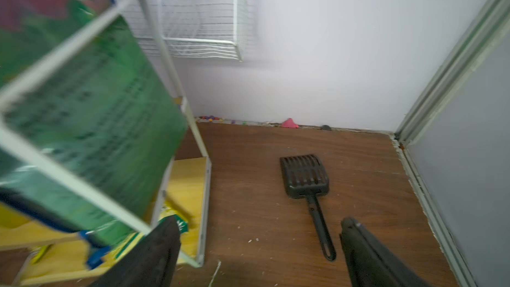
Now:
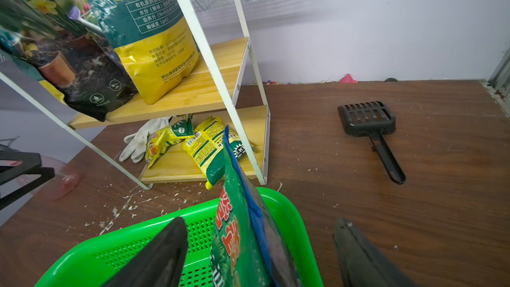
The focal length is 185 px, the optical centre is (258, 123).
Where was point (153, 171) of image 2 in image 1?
[43, 267]
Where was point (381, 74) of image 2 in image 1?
[318, 121]
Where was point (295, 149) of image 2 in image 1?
[236, 213]
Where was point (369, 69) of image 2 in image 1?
[308, 116]
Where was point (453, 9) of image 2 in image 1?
[374, 80]
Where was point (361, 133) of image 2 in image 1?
[300, 196]
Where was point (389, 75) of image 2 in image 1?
[324, 123]
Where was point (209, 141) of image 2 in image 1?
hidden
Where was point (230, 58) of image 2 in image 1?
hidden
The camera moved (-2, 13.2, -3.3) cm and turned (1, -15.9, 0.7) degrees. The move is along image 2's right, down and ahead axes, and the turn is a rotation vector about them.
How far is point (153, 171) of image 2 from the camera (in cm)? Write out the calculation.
Match in image 1: (43, 267)
Lens distortion: small, but non-square pixels can throw off triangulation
Depth ≈ 42.7 cm
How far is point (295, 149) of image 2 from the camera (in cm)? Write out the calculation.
Match in image 1: (236, 213)
Lens distortion: small, but non-square pixels can throw off triangulation
Depth ≈ 42.7 cm
